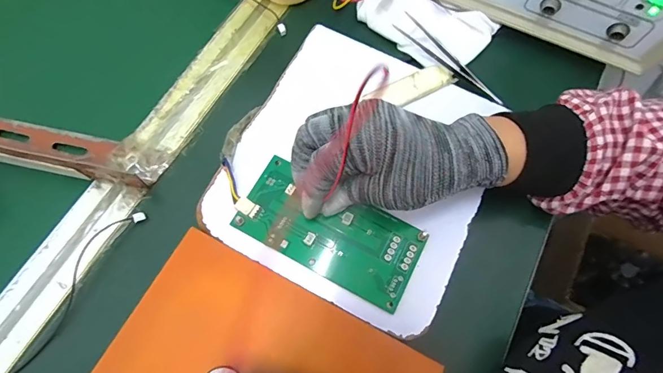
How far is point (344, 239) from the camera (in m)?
0.288
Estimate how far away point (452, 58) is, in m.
0.351
